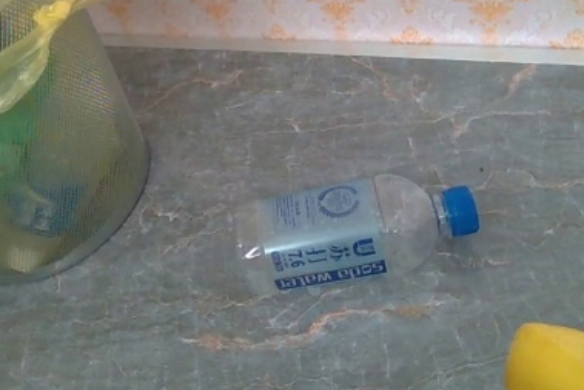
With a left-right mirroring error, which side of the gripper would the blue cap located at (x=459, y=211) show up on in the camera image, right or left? left
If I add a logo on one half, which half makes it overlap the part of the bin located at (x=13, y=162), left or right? left
